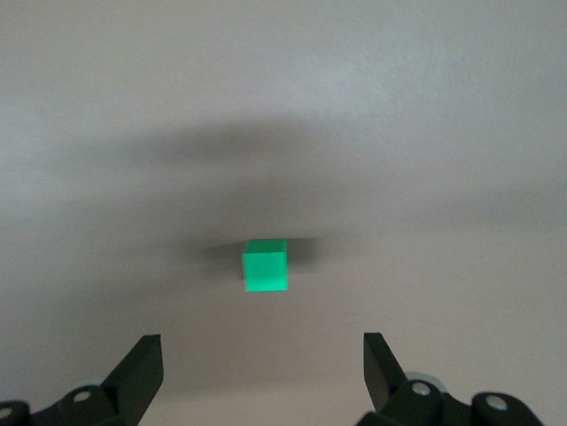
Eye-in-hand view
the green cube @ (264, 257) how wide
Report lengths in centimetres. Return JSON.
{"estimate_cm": 3.7}

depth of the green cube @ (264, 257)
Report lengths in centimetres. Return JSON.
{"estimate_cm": 29.3}

